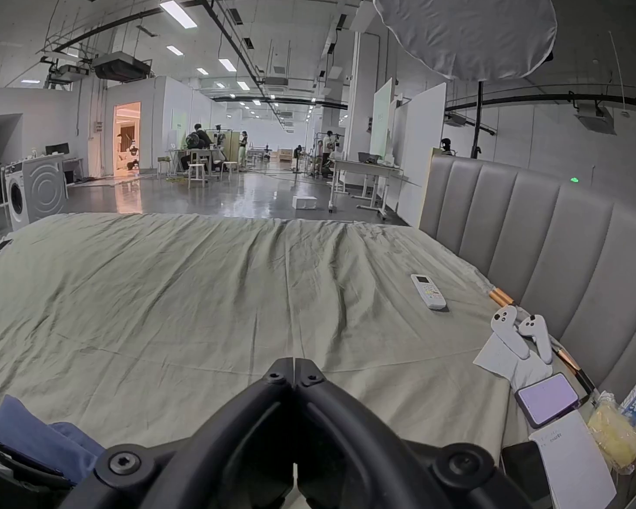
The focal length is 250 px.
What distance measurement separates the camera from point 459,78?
34.01 inches

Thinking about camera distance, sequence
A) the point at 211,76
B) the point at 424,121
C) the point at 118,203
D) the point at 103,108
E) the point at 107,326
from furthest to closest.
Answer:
the point at 211,76 → the point at 103,108 → the point at 118,203 → the point at 424,121 → the point at 107,326

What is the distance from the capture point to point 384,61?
471.3 centimetres

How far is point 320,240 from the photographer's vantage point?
0.80 metres

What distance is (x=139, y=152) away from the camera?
542.9 cm

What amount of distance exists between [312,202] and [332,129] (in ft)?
14.52

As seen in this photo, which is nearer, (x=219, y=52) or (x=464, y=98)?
(x=219, y=52)

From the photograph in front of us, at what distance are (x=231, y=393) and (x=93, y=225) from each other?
0.94m

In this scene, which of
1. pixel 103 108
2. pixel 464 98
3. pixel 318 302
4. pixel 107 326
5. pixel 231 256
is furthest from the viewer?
pixel 464 98

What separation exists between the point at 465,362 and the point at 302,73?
8.37 metres

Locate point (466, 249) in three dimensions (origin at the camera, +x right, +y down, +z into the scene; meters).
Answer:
(0.510, -0.016, 0.751)

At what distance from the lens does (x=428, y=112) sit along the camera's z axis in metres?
2.45

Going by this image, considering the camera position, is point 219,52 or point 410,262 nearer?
point 410,262

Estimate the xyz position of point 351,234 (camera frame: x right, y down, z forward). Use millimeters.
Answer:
(123, -73, 893)

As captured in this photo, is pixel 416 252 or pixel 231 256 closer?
pixel 231 256

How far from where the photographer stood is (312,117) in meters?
6.50

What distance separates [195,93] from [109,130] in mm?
2907

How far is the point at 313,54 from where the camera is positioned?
5.96 metres

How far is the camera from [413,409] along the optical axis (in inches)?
10.55

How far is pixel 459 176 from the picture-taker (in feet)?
2.59

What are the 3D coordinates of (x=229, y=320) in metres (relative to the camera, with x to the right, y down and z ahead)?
(-0.149, 0.112, 0.388)

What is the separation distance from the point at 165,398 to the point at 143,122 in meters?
7.82

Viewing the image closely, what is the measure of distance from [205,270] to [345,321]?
1.096 feet
